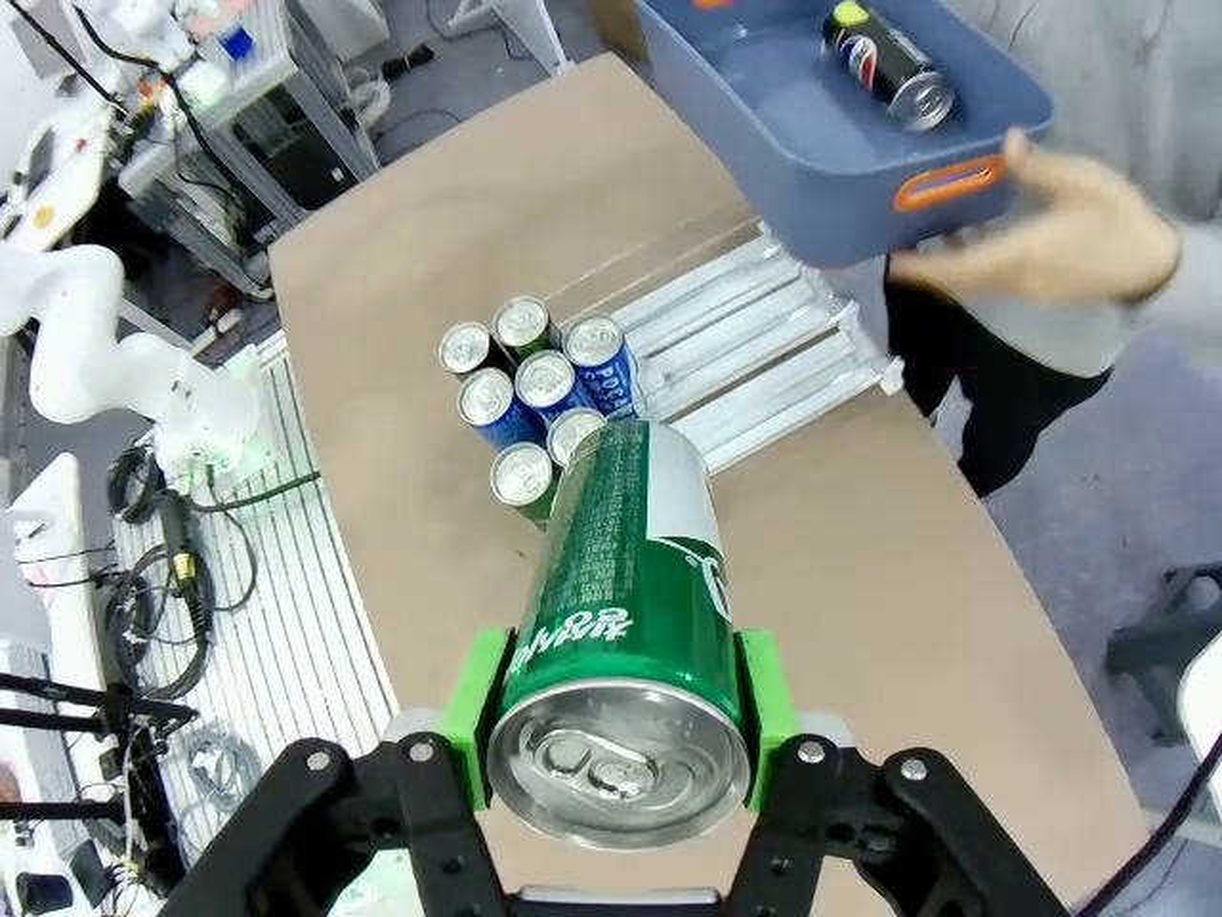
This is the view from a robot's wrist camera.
### Jaw opening for the green can seen at (623,593)? Tell me briefly.
Roughly 1.7 inches.

### Distance from camera: which is greater, the green can seen at (623,593) or the dispenser seen at (762,342)? Tell me briefly.
The farther one is the dispenser.

